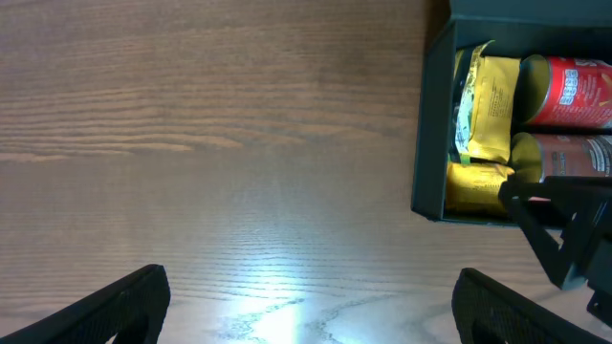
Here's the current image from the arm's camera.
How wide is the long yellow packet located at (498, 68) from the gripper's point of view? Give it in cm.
3.8
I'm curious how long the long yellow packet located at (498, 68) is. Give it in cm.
10.5
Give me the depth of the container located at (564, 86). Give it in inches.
10.9
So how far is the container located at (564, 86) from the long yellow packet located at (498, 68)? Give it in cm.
6.0
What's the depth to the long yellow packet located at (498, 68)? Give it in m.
0.315
